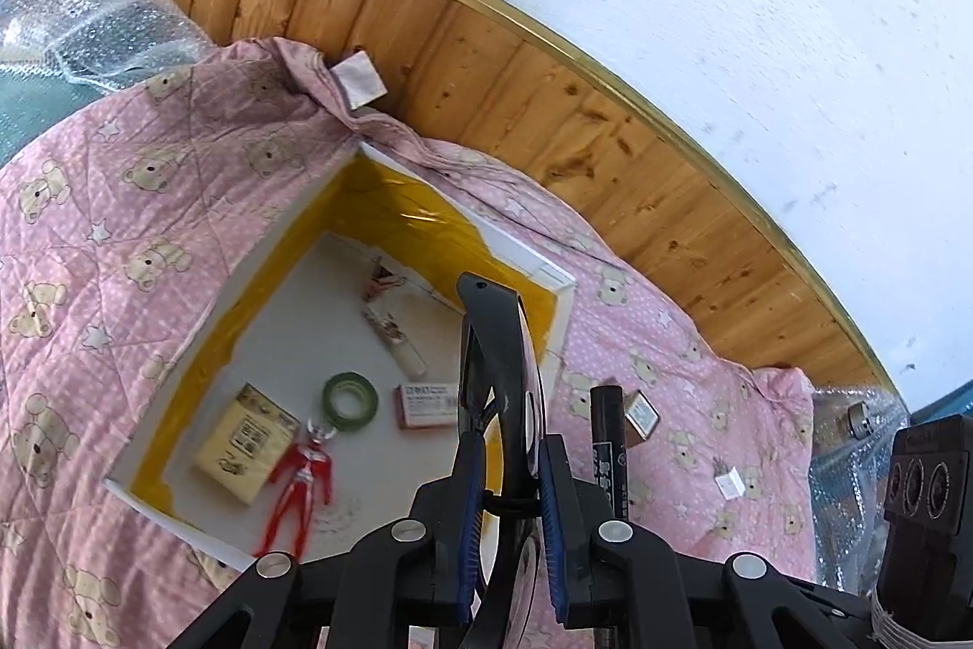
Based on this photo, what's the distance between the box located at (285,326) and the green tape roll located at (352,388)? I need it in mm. 77
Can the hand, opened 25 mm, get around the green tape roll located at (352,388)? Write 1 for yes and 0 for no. 0
